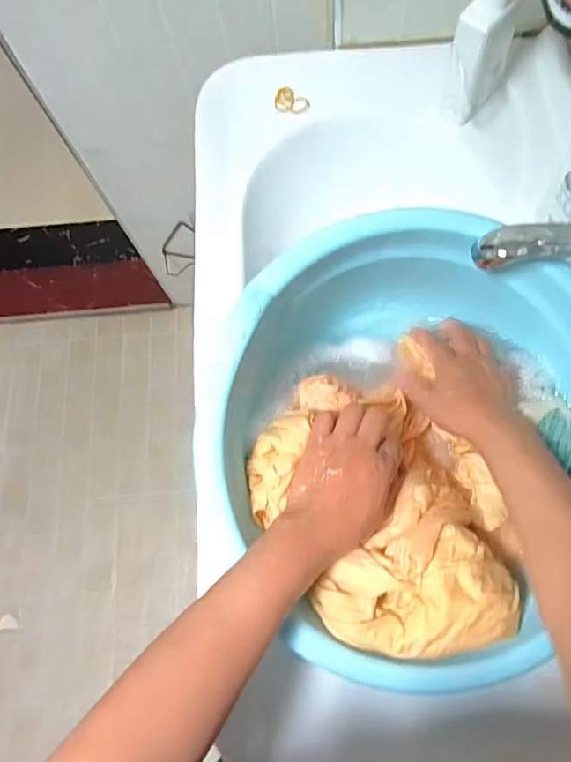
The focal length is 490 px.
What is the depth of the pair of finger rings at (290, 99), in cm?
65.0
